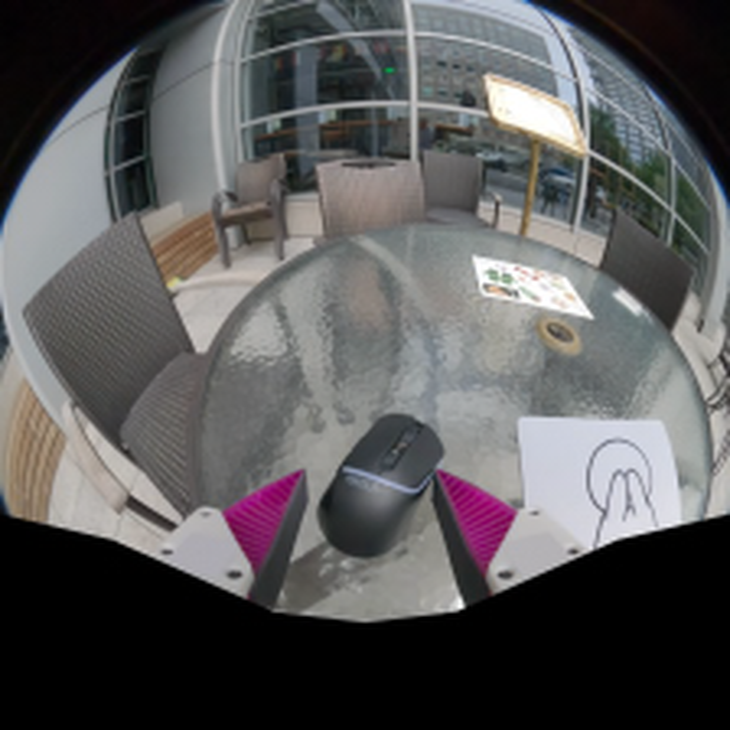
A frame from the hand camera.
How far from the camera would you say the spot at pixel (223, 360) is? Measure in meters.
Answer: around 0.313 m
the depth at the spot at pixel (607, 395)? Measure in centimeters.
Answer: around 24.8 cm
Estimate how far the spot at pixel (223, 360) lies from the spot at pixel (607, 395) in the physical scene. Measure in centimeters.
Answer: around 47.2 cm
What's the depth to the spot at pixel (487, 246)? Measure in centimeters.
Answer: around 54.7 cm
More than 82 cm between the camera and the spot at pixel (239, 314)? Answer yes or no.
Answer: no
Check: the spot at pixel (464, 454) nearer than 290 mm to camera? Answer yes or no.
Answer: yes
